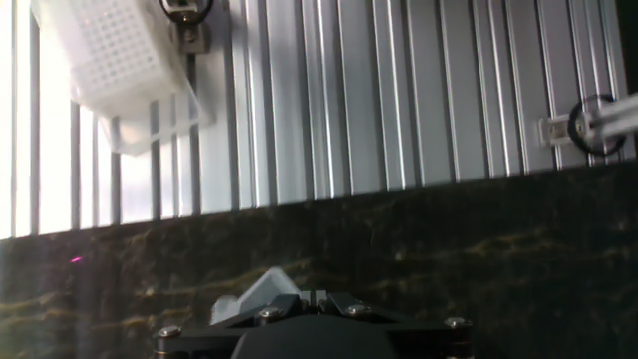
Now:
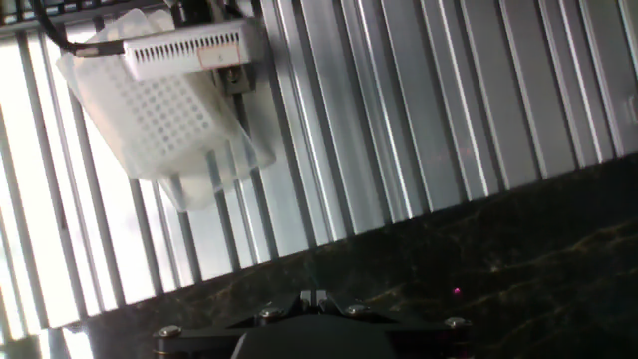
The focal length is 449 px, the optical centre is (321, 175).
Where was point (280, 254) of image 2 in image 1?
[203, 211]
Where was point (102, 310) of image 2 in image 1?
[13, 236]
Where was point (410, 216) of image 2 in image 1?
[331, 196]
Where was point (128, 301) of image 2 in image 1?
[41, 231]
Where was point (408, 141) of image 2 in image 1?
[341, 127]
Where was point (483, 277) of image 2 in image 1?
[388, 264]
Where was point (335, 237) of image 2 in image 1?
[258, 204]
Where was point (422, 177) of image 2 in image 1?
[348, 162]
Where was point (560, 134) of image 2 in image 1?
[476, 145]
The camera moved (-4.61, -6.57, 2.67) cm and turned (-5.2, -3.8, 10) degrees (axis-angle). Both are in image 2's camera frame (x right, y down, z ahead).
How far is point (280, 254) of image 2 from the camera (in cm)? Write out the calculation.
In image 1: (203, 211)
Lens distortion: small
Corrected for the turn = (203, 211) rotated by (5.2, 3.8, -10) degrees = (239, 187)
Disparity in y = 187 - 254 = -67 px
Pixels from centre = 187 - 175 = 12 px
Depth = (focal length · move down - pixels from centre · move ahead) / disparity = (449 · (-6.57) - 12 · 2.67) / (-67) = (-2949.93 - 32.04) / (-67) = -2981.97 / (-67) = 44.5 cm
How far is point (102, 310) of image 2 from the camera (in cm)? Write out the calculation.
In image 1: (13, 236)
Lens distortion: small
Corrected for the turn = (13, 236) rotated by (5.2, 3.8, -10) degrees = (69, 241)
Disparity in y = 241 - 310 = -69 px
Pixels from centre = 241 - 175 = 66 px
Depth = (focal length · move down - pixels from centre · move ahead) / disparity = (449 · (-6.57) - 66 · 2.67) / (-69) = (-2949.93 - 176.22) / (-69) = -3126.15 / (-69) = 45.3 cm
